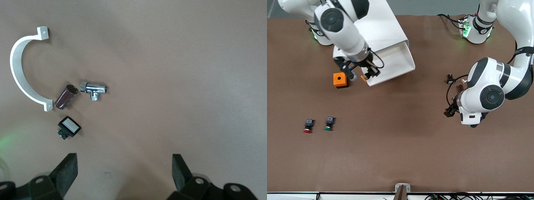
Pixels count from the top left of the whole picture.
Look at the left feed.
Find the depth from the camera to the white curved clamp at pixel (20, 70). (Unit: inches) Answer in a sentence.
From the viewpoint of this photo, the white curved clamp at pixel (20, 70) is 16 in away.

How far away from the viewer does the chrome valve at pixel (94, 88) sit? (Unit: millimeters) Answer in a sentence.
From the viewpoint of this photo, the chrome valve at pixel (94, 88) is 362 mm away.

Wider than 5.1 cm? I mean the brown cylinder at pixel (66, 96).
No.

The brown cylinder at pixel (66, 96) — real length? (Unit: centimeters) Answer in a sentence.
Tip to tip, the brown cylinder at pixel (66, 96) measures about 7 cm.

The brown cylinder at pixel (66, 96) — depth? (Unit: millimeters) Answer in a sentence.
From the lens, the brown cylinder at pixel (66, 96) is about 377 mm away.

